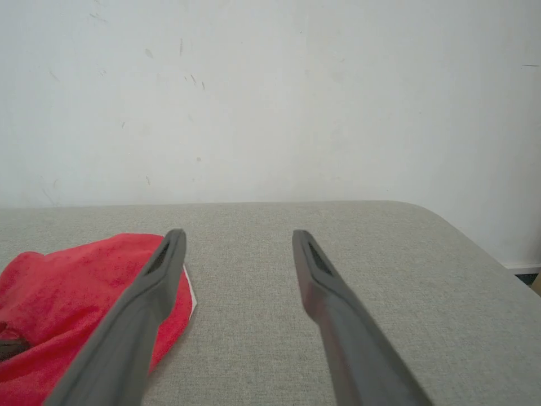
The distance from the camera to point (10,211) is 453 millimeters.
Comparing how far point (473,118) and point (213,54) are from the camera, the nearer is point (213,54).
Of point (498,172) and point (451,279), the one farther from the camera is point (498,172).
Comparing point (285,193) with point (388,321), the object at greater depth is point (285,193).
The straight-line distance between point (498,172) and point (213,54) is 671 millimeters.
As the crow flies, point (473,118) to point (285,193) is 413 millimeters.
